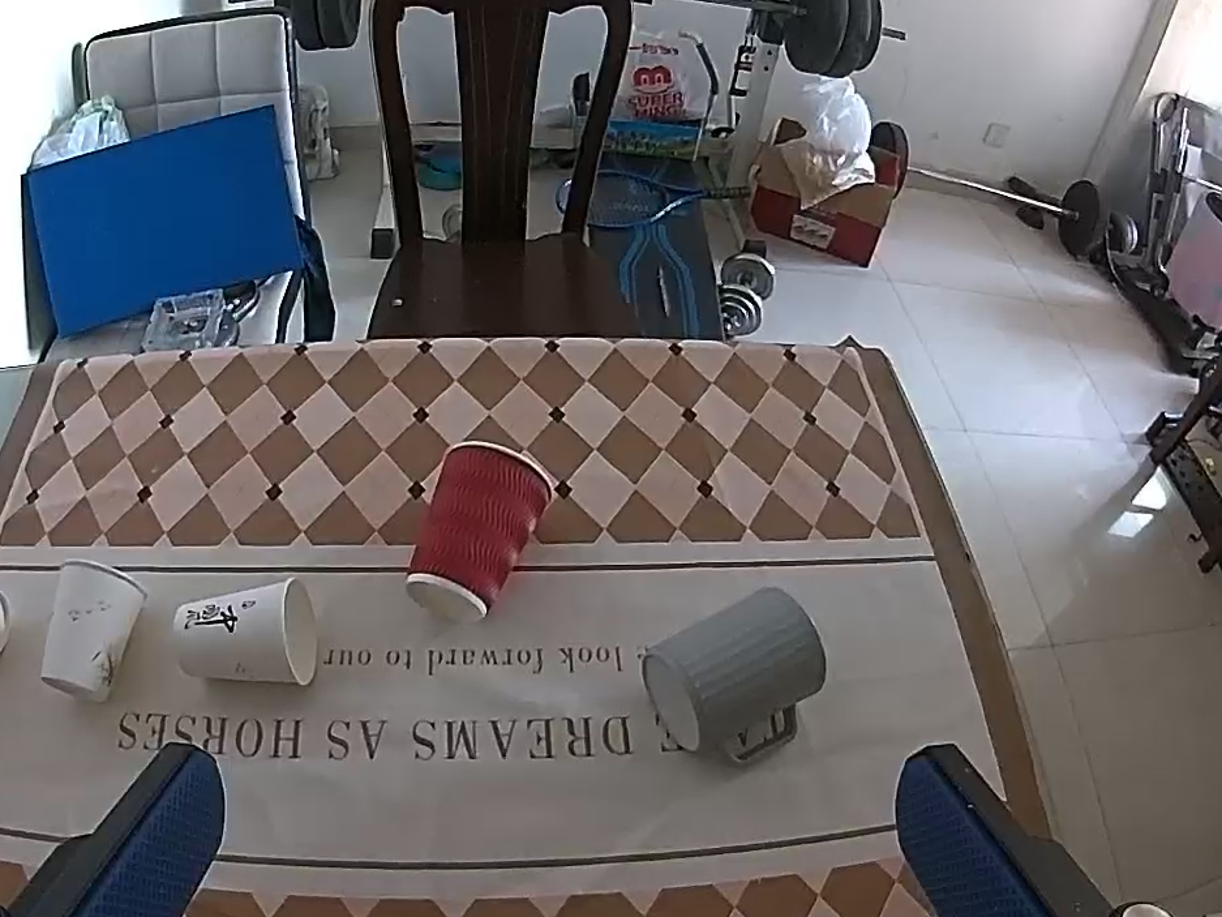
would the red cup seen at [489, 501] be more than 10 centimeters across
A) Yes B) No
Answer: B
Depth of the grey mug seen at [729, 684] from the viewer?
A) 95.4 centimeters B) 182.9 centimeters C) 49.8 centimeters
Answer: C
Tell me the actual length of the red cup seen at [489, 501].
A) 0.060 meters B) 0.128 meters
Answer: B
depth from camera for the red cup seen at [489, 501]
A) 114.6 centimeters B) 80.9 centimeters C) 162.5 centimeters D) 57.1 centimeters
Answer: D
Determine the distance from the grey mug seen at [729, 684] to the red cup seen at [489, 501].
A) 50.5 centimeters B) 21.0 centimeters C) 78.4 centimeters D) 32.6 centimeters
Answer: B
